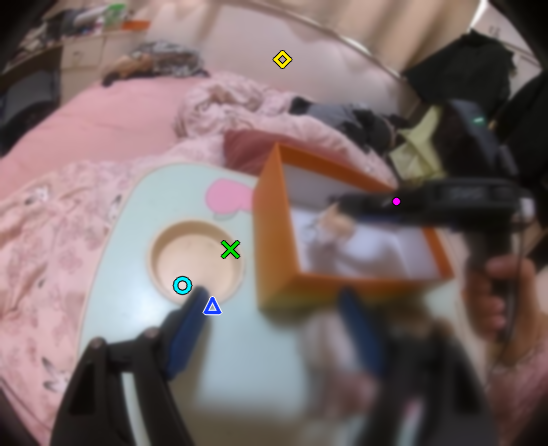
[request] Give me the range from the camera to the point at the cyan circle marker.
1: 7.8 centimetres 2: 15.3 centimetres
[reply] 2
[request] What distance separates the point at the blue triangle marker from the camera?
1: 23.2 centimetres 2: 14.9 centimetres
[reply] 2
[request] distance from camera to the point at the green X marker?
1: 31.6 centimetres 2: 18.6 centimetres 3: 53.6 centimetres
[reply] 2
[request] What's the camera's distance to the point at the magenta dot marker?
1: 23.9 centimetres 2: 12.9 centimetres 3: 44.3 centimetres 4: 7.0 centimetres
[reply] 2
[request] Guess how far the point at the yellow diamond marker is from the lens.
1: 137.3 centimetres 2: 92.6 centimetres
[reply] 2
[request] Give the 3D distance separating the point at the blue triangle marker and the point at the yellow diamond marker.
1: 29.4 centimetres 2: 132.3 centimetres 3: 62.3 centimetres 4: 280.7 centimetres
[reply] 2
